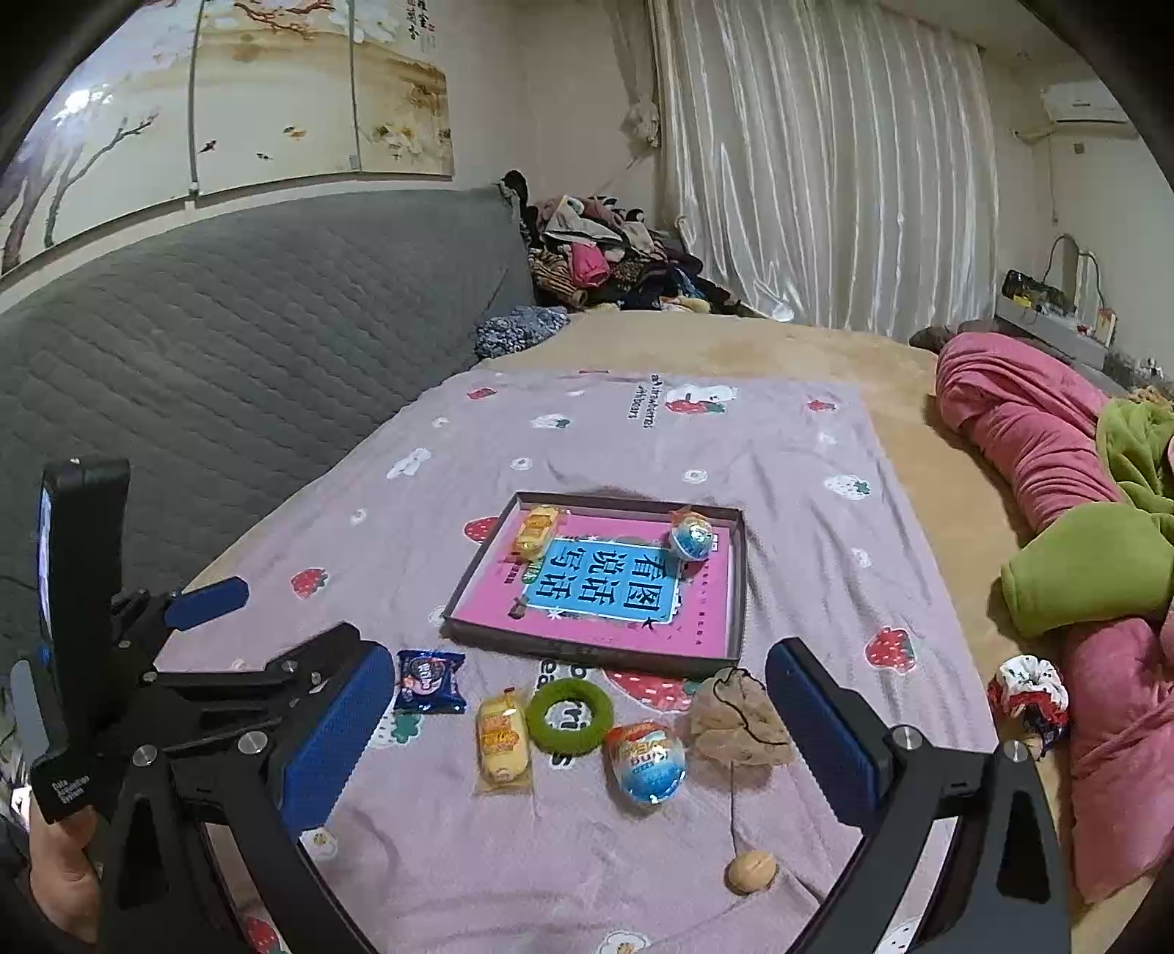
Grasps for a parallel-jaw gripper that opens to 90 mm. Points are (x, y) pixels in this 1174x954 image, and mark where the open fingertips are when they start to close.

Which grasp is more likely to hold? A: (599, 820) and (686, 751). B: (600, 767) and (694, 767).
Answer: B

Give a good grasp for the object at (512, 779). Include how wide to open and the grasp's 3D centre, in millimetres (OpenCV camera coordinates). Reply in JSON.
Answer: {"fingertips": [[594, 757], [695, 761]], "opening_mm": 79, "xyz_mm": [48, 193, 312]}

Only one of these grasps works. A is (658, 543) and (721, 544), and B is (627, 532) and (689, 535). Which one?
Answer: A

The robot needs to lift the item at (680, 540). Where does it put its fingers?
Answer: [[661, 542], [720, 545]]

